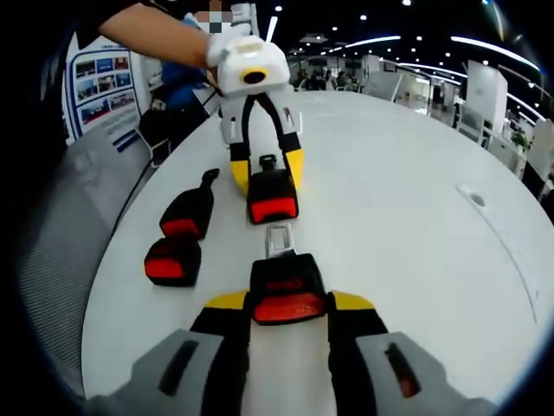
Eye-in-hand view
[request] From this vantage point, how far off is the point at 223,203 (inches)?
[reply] Approximately 8.9 in
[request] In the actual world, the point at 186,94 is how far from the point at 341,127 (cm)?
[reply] Approximately 92.9 cm
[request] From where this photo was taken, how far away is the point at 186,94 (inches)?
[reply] Approximately 31.1 in
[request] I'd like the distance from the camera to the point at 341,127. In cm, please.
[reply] Approximately 42.1 cm
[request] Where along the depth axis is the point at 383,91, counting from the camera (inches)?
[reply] Approximately 41.1 in
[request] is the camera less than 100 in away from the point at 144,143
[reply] Yes
